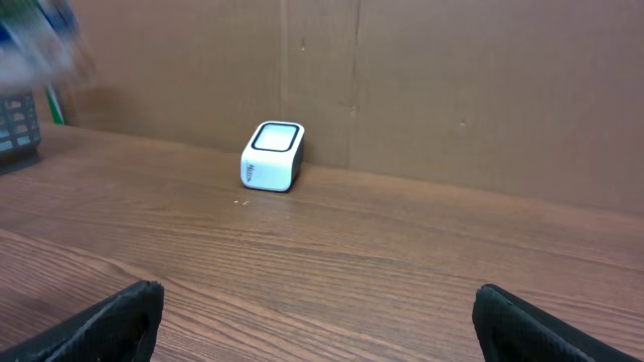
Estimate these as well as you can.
Can you tell me which is farther away, the surface at x=335, y=258 or the surface at x=481, y=96?
surface at x=481, y=96

please estimate depth for the surface at x=352, y=261
(in centimetres)
40.1

What depth would a depth sensor at the camera report for the surface at x=470, y=147 (centimetres)?
57.4

How far is the surface at x=371, y=202 from me, looking through this camera (centimetres)?
54.0

How far apart, point to point, are the surface at x=335, y=258 and the surface at x=470, y=147 (centimetres)?
33.6

